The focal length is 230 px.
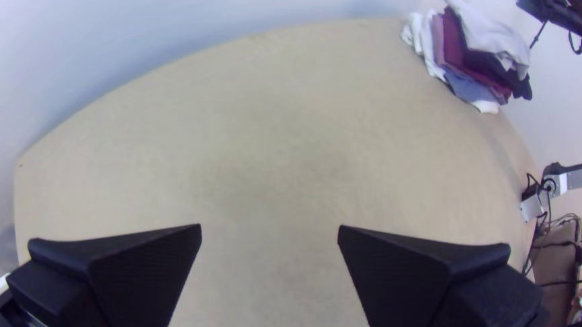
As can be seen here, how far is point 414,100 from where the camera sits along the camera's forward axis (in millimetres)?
403

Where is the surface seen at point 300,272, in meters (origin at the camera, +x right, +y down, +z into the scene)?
(0.012, 0.118, 0.232)

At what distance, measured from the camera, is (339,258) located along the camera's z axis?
24.5 centimetres

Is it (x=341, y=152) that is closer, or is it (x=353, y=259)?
(x=353, y=259)

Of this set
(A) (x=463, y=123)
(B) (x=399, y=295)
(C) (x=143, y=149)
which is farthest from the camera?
(A) (x=463, y=123)

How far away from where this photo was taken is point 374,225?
27.0cm

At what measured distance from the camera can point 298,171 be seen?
29.0 centimetres

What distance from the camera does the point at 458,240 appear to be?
10.87 inches

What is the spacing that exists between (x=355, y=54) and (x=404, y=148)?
0.24m

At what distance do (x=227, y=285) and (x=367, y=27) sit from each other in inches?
25.56

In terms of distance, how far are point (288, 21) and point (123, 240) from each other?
586mm

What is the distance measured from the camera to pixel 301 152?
305mm

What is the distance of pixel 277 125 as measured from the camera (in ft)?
1.05

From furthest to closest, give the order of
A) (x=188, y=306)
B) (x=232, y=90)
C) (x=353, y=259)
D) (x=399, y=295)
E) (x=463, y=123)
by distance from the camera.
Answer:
(x=463, y=123) → (x=232, y=90) → (x=188, y=306) → (x=353, y=259) → (x=399, y=295)

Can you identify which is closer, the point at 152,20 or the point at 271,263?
the point at 271,263

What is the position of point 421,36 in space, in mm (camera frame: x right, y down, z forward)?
(352, -334, 473)

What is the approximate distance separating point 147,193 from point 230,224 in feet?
0.38

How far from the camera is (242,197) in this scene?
0.866 feet

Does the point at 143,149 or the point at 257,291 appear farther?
the point at 143,149

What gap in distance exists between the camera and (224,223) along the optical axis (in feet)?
0.81

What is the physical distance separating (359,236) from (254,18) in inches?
20.02

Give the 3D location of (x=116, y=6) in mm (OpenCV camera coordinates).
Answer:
(-273, -264, 229)

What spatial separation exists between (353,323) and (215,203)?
8.43 inches
